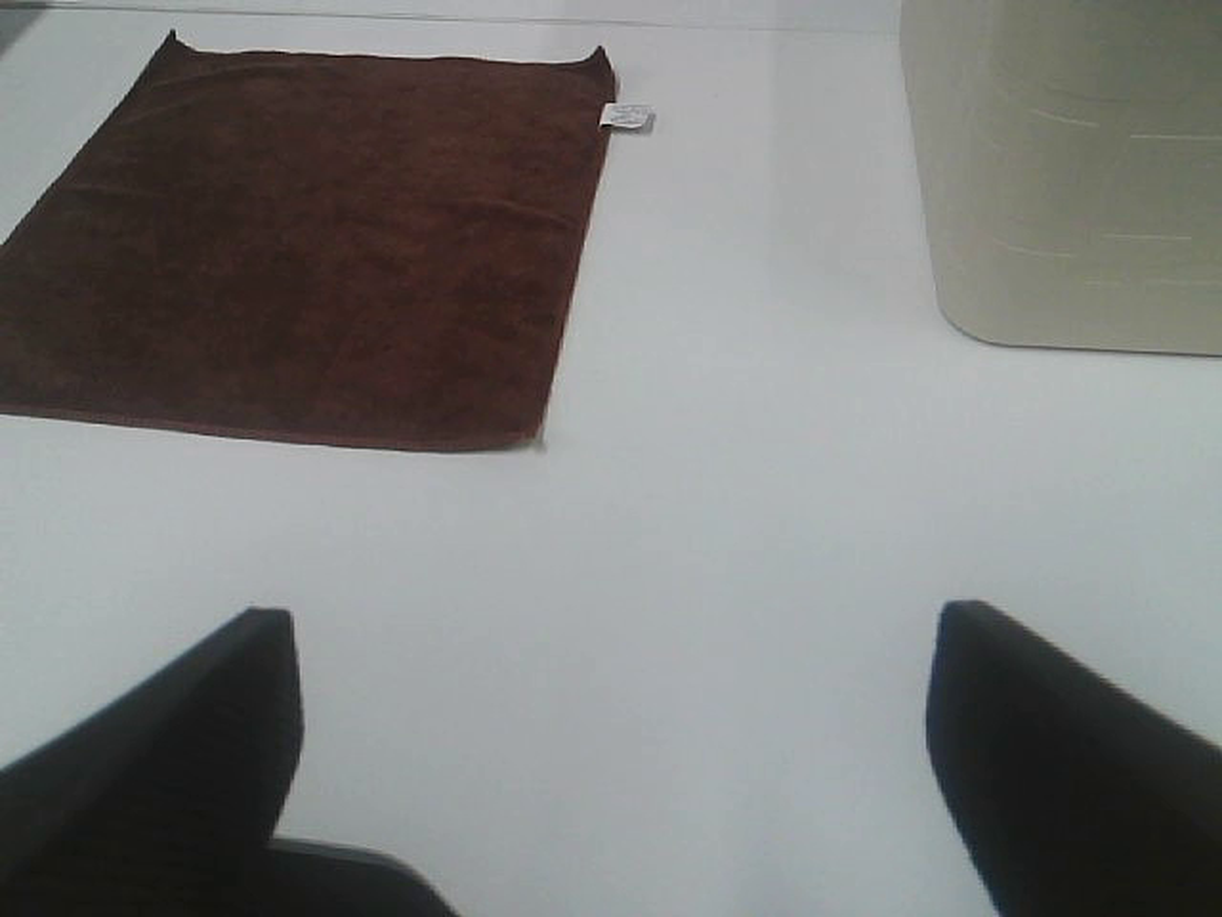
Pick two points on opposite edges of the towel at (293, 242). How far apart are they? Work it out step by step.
True span ≈ 31.8 cm
Edges: (12, 234), (581, 252)
Apparent span = √((581 - 12)² + (252 - 234)²) = 569 px
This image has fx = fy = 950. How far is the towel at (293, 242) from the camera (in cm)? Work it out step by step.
Depth = focal length · true span / apparent span = 950 · 31.8 / 569 = 53.1 cm
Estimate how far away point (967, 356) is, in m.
0.470
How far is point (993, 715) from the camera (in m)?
0.104
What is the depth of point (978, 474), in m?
0.425
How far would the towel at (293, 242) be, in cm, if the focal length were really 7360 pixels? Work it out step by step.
Depth = focal length · true span / apparent span = 7360 · 31.8 / 569 = 411.3 cm
